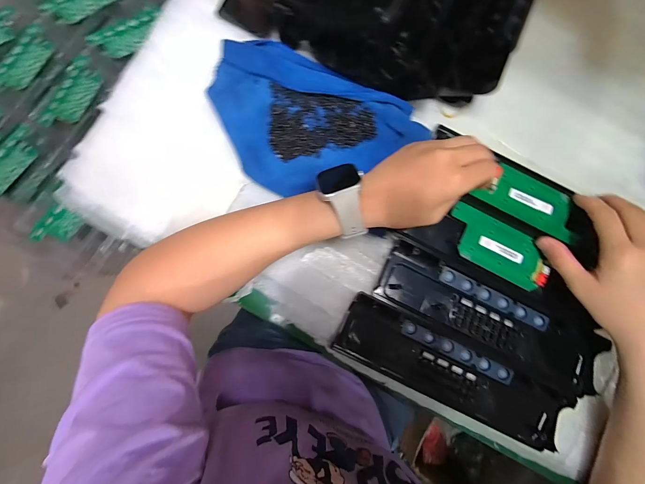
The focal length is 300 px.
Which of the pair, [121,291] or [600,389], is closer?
[121,291]

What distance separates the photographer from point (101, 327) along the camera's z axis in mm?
237

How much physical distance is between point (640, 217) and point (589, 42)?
9.65 inches

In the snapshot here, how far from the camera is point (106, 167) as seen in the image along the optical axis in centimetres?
32.4

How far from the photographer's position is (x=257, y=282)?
329 millimetres

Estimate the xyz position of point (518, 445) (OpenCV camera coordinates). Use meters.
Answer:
(0.210, 0.217, 0.322)

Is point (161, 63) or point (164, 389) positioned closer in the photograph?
point (164, 389)

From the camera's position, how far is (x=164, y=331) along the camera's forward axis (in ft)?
0.791

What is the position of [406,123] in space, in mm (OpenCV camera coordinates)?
(93, -132, 334)

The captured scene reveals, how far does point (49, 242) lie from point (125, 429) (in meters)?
0.449

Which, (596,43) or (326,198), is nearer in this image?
(326,198)

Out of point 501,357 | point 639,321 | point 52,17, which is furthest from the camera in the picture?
point 52,17

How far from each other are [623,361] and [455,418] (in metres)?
0.162

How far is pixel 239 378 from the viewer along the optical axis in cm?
41.7

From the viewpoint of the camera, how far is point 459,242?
332 mm

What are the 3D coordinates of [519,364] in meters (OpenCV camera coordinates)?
(0.208, 0.130, 0.318)

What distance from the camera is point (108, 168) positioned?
1.064 ft

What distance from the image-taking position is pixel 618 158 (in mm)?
348

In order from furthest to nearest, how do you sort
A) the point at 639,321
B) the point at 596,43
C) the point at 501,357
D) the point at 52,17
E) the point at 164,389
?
the point at 52,17
the point at 596,43
the point at 501,357
the point at 639,321
the point at 164,389

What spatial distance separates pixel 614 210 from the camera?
0.293 metres

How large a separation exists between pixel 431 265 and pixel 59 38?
0.742 meters

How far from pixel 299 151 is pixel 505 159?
23.4 cm

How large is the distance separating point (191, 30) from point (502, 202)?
39.0 cm
